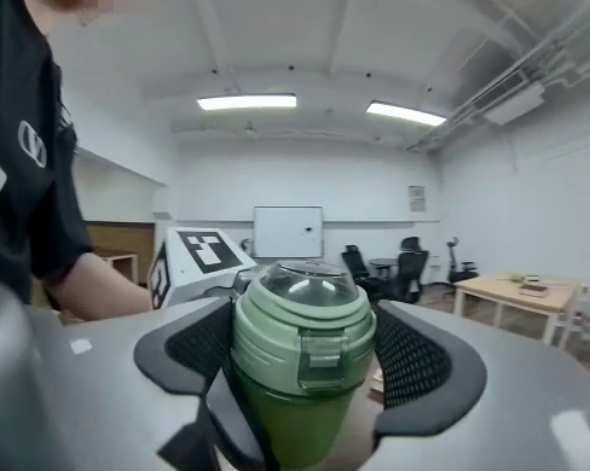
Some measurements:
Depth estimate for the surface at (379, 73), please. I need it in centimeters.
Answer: It's about 179.4 cm away.
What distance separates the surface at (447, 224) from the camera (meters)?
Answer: Estimated at 3.259 m.
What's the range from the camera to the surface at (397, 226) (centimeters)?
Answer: That's 349.6 cm.
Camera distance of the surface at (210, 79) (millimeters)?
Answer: The depth is 1938 mm.
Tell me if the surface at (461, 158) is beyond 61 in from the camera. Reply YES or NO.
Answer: YES.
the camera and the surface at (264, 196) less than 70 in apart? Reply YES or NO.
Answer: NO.
